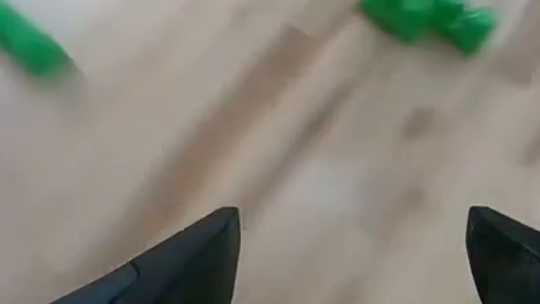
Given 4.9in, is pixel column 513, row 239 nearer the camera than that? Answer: yes
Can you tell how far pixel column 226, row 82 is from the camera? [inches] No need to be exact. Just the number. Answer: 15
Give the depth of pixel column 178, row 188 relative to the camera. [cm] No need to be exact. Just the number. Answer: 36
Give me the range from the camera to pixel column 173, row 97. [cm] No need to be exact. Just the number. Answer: 38
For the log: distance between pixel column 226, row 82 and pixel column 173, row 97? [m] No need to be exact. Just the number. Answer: 0.05
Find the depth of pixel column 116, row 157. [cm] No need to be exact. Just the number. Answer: 36
